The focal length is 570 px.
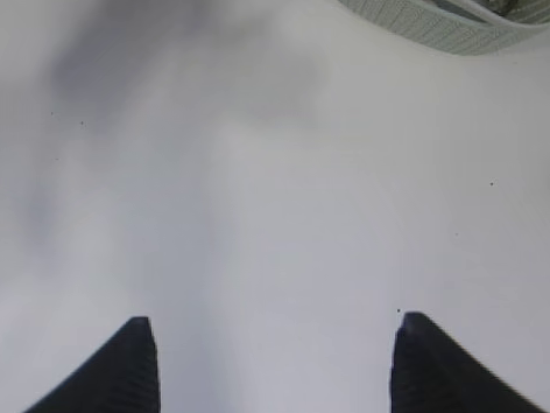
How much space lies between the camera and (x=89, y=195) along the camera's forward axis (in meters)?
0.38

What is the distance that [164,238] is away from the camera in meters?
0.38

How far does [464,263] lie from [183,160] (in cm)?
20.0

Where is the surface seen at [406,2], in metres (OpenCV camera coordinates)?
(0.075, -0.116, 0.328)

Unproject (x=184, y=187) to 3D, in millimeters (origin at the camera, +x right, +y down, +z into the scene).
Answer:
(-60, -13, 379)

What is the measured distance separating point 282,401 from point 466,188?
18.8cm

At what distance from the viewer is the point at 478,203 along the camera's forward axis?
388mm

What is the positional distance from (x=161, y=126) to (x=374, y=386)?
0.729 feet

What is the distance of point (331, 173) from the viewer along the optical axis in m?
0.39

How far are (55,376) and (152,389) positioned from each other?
289 mm

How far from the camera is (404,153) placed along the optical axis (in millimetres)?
389

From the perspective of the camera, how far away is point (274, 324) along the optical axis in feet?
1.23

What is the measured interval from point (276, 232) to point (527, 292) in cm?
17.3

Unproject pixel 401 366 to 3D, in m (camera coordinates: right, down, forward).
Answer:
(0.025, 0.031, 0.111)

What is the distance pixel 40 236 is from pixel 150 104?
0.11m

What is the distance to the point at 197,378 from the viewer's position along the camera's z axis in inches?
14.60

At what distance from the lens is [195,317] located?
0.37 meters

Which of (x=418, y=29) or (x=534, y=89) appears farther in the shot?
(x=534, y=89)

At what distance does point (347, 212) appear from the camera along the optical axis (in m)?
0.38
